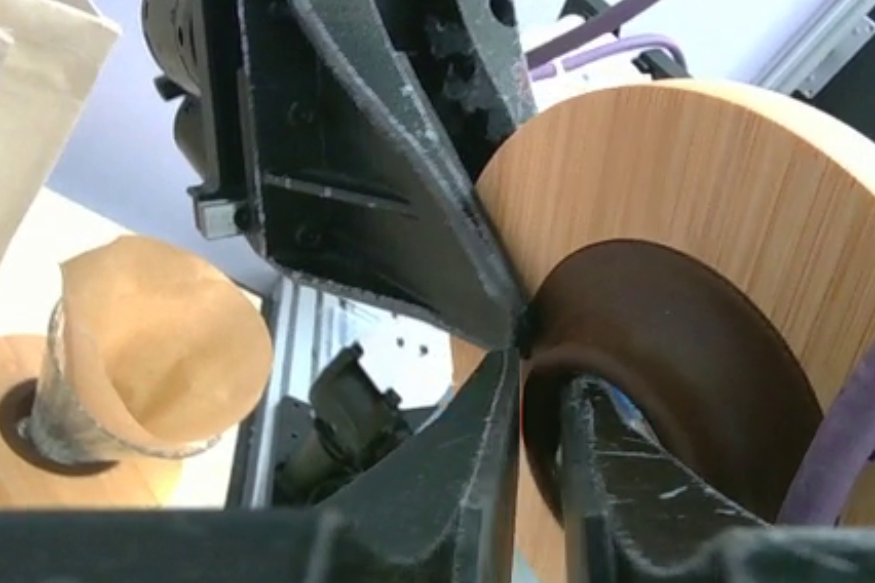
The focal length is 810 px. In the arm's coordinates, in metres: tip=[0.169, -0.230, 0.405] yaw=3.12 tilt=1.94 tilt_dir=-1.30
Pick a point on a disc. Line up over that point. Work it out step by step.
Disc: pixel (767, 210)
Spot straight below the gripper: (535, 375)
Error right in the picture ≈ 0.003 m
Error up in the picture ≈ -0.024 m, after correcting for the viewing angle (in raw pixels, the point is above the landing spot)
Picture right, in the arm's axes = (cos(yaw), sin(yaw)) = (cos(3.12), sin(3.12)) = (-1.000, 0.022)
Picture up, in the arm's axes = (-sin(yaw), cos(yaw)) = (-0.022, -1.000)
Move = error right × picture right + error up × picture up = 0.003 × (-1.000, 0.022) + (-0.024) × (-0.022, -1.000) = (-0.002, 0.024) m
Goal = tip + move = (0.169, -0.230) + (-0.002, 0.024) = (0.167, -0.206) m
Distance to move = √((-0.002)² + 0.024²) = 0.024 m
Already lined up (within 0.02 m)? 0.024 ≥ 0.02, so no
